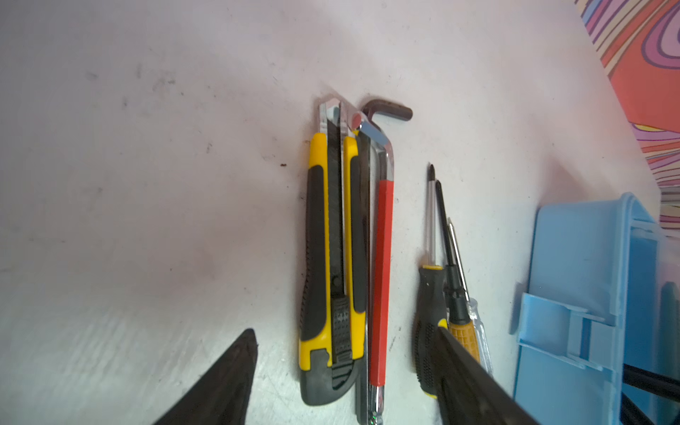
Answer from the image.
If the screen darkens row by row starting at the top, which of the red hex key seen at [381, 275] or the dark hex key seen at [390, 110] goes dark first?
A: the dark hex key
B: the red hex key
Answer: A
Counting pixel rows from the top of the image, which of the dark hex key seen at [390, 110] or the yellow-and-black utility knife seen at [331, 258] has the higher row index?
A: the yellow-and-black utility knife
B: the dark hex key
Answer: A
